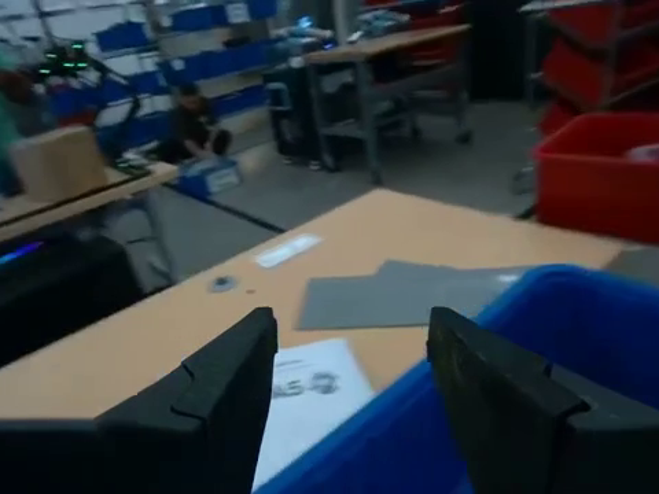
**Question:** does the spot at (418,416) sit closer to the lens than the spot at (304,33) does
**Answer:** Yep

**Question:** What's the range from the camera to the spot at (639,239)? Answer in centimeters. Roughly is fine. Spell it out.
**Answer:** One hundred four centimetres

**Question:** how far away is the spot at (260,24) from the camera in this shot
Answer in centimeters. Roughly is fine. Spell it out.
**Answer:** Four hundred eighty-seven centimetres

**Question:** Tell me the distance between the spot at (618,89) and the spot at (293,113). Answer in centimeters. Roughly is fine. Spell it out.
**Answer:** Two hundred sixty-four centimetres

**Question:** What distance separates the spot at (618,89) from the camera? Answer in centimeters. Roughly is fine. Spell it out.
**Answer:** Two hundred fifty centimetres

